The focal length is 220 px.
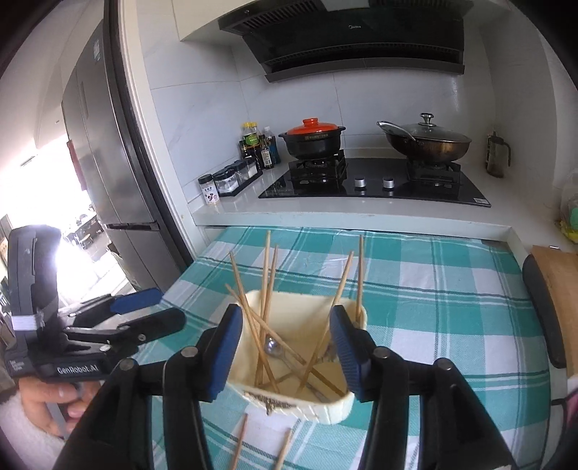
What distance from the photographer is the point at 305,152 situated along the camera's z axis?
2.370ft

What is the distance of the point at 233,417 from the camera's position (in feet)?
0.825

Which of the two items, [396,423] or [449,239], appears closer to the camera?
[396,423]

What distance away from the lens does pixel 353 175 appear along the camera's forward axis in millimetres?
726

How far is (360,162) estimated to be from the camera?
84.5 cm

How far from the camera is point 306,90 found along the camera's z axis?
2.761ft

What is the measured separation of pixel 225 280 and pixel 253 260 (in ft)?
0.281

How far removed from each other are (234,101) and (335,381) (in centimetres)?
115.9

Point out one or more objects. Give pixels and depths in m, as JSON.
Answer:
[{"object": "red-lidded pot", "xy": [312, 139], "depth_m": 0.673}, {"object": "wok", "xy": [428, 142], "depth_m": 0.479}]

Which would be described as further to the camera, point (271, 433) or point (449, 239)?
point (449, 239)

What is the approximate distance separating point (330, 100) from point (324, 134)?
14.04 inches

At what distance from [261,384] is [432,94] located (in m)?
1.151

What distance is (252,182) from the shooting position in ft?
2.968

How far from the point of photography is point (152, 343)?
38.4 centimetres

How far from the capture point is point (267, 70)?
0.747 m

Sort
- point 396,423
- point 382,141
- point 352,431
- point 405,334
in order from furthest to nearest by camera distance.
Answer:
point 382,141
point 405,334
point 352,431
point 396,423

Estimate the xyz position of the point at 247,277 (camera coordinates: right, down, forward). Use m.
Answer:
(-0.085, 0.064, 0.505)

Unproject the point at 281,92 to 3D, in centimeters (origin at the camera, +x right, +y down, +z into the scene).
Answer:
(-1.7, -77.0, 88.4)
